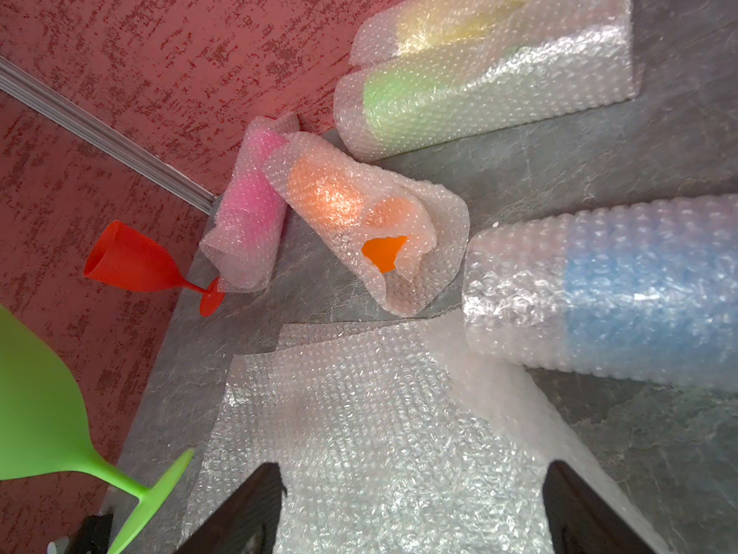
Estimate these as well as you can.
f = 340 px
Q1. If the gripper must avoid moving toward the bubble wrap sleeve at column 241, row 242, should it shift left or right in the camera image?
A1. right

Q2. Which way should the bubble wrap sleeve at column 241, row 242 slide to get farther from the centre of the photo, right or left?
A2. left

